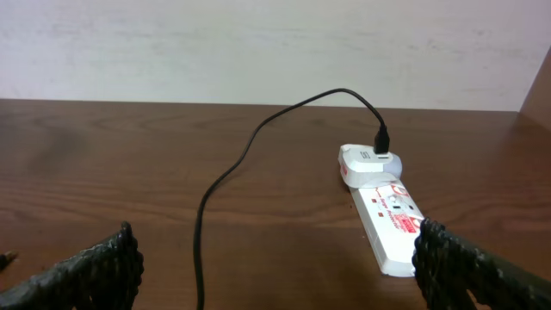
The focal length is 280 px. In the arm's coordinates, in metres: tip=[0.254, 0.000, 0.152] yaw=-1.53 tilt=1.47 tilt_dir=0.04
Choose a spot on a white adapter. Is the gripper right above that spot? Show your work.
White adapter: pixel (391, 215)
Spot straight below the gripper: below the image
Gap right in the image ≈ 0.129 m
Gap up in the image ≈ 0.163 m
Image right, in the arm's axes = (cos(yaw), sin(yaw)) = (cos(-1.53), sin(-1.53)) = (0.041, -0.999)
Image up, in the arm's axes = (-sin(yaw), cos(yaw)) = (0.999, 0.041)
Move = gap right * image right + gap up * image up = 0.129 * (0.041, -0.999) + 0.163 * (0.999, 0.041) = (0.168, -0.122) m
Target = tip + move = (0.254, 0.000) + (0.168, -0.122) = (0.422, -0.122) m
Distance to move = sqrt(0.168^2 + (-0.122)^2) = 0.208 m
Lined up (within 0.02 m)? 0.208 >= 0.02, so no
